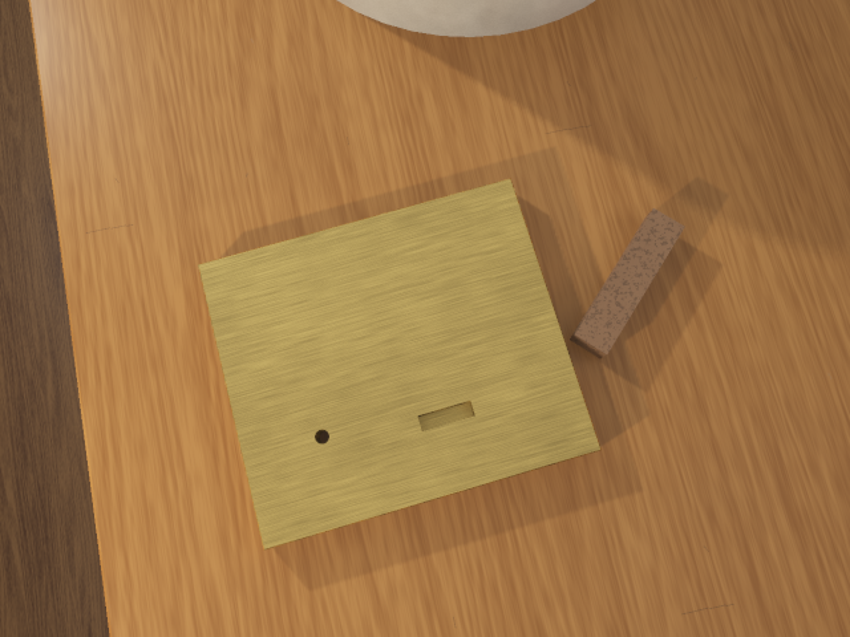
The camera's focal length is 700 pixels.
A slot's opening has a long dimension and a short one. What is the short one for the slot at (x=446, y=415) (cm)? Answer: 0.7 cm.
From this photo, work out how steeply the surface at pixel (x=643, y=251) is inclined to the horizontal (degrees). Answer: 0 degrees.
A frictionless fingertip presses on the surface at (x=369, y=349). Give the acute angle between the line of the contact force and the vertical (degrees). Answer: 0 degrees.
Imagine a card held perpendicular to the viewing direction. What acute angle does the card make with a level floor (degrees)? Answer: 12 degrees.
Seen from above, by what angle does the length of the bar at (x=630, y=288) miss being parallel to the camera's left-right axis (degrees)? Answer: 57 degrees.
